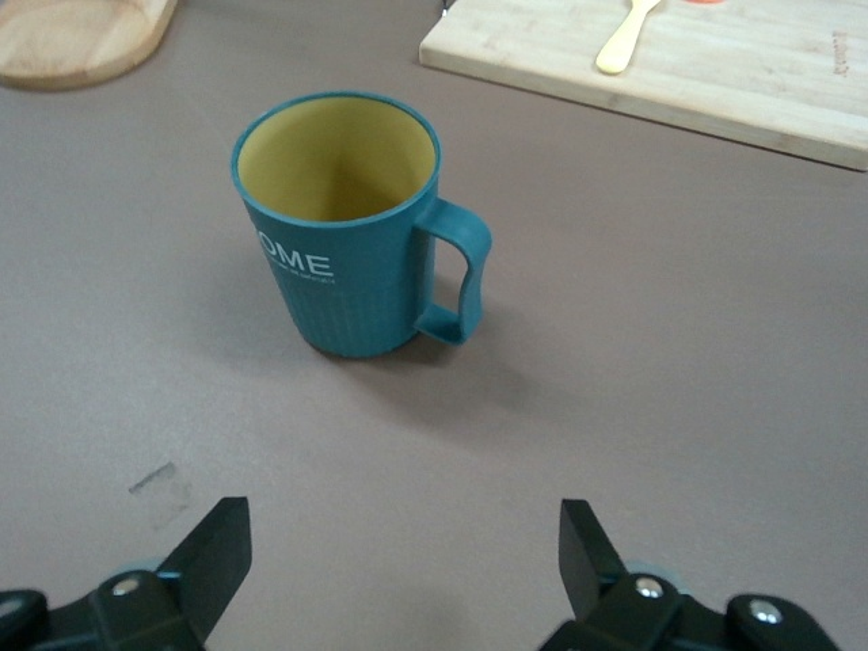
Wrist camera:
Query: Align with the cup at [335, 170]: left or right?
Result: Left
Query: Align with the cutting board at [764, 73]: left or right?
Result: Right
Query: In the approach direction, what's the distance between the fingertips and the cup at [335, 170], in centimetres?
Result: 10.7 centimetres
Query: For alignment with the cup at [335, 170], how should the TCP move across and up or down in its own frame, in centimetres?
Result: Left: 4.0 centimetres and up: 13.3 centimetres
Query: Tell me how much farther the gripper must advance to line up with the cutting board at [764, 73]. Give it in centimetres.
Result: 24.5 centimetres
